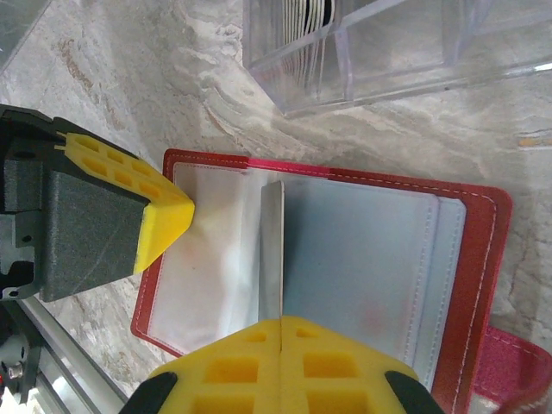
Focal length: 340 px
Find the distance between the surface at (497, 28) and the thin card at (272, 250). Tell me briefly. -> Around 0.098 metres, point to point.
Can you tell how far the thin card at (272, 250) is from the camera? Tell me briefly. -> 0.118 metres from the camera.
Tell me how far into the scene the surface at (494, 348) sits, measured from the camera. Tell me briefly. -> It's about 0.100 metres away.
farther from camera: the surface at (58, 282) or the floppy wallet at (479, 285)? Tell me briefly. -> The surface at (58, 282), it's more distant.
